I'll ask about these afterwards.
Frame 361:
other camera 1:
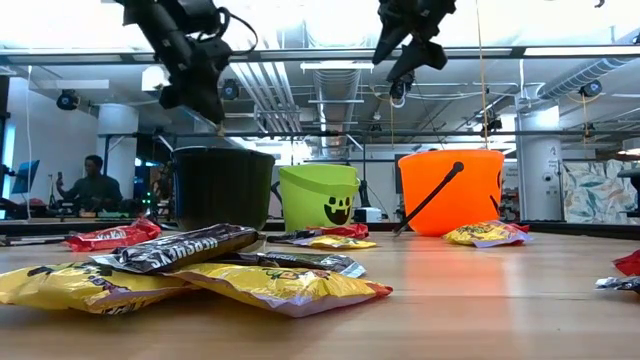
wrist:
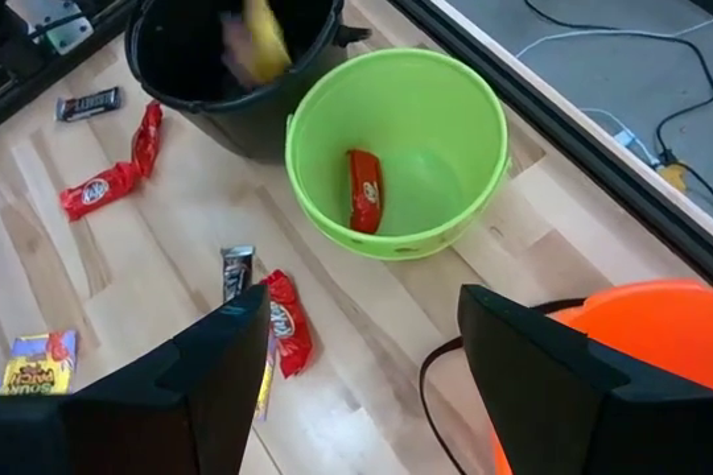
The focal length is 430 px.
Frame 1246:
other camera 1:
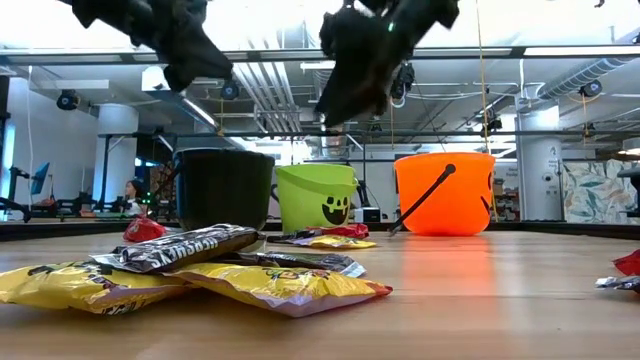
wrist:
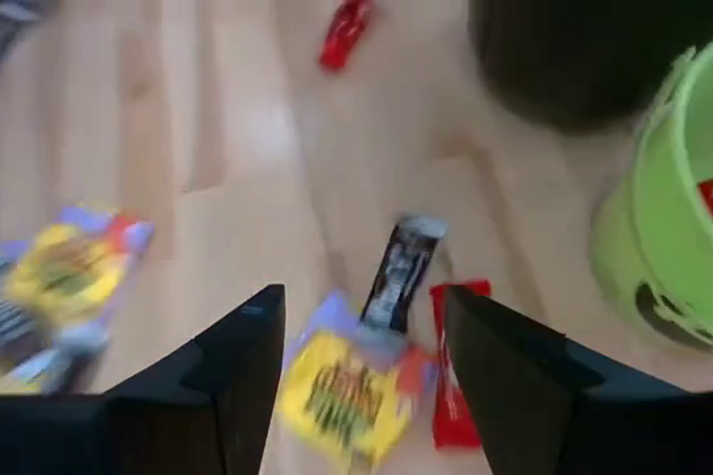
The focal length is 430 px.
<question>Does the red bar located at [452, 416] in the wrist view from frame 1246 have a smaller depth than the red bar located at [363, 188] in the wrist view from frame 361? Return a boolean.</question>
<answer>True</answer>
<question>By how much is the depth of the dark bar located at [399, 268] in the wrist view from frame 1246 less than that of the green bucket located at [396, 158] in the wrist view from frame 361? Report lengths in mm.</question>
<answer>146 mm.</answer>
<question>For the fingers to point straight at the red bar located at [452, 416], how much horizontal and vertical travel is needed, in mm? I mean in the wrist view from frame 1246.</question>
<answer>51 mm right, 112 mm down.</answer>
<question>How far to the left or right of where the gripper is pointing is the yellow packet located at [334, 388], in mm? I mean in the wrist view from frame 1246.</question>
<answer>11 mm left.</answer>
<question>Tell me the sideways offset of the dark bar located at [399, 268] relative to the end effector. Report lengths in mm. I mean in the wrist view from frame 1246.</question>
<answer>28 mm right.</answer>
